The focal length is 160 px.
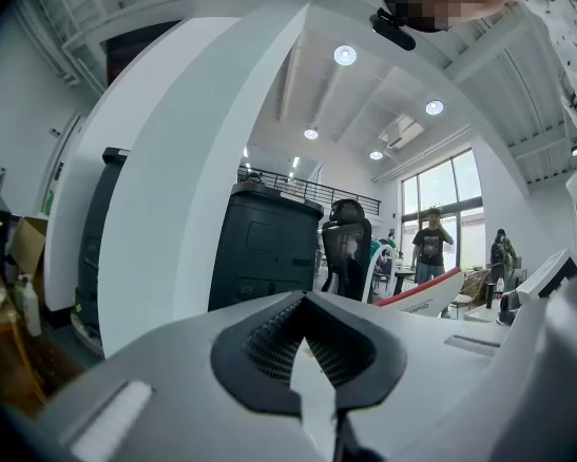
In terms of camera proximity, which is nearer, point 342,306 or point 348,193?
point 342,306

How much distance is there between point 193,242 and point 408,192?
7571mm

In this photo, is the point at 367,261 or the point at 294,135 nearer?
the point at 367,261

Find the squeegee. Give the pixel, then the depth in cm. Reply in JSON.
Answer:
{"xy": [434, 289], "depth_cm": 14.4}

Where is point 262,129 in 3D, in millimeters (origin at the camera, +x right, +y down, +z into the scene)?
(-1149, -4047, 5610)

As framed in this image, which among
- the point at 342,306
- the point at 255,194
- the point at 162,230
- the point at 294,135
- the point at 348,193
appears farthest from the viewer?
the point at 348,193

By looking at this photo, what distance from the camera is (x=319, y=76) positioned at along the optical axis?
11.739 ft

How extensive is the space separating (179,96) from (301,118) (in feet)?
22.355

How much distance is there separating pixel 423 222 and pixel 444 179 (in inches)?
68.17

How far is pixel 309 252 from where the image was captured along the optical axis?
83.7 cm

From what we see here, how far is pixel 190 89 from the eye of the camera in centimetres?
27.2

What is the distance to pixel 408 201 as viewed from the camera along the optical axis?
17.926ft

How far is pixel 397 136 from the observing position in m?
3.996

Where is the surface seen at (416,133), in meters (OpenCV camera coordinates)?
(4.492, -3.398, 3.912)

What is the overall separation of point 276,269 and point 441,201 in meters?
6.207

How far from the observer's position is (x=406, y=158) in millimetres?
4767

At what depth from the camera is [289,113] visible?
537.7cm

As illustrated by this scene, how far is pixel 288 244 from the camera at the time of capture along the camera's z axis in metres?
0.779
